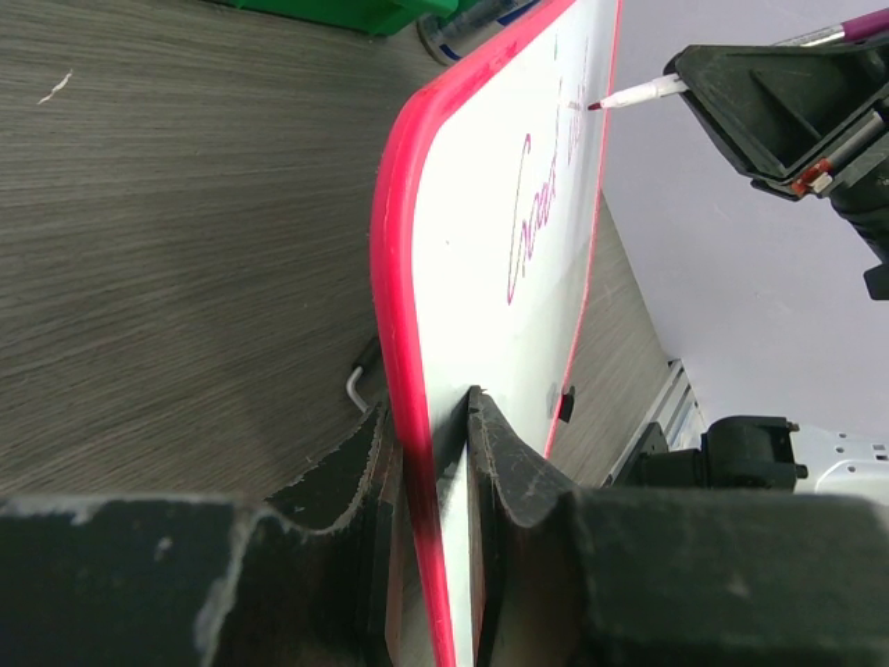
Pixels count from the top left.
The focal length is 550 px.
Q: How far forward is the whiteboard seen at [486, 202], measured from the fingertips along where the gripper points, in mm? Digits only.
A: 33
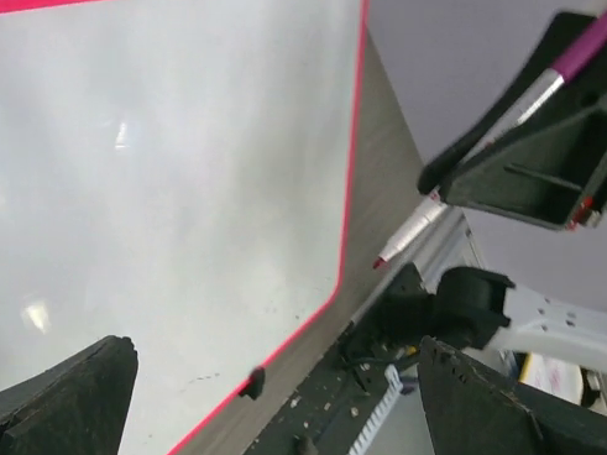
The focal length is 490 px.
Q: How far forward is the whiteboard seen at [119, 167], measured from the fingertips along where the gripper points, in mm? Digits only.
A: 109
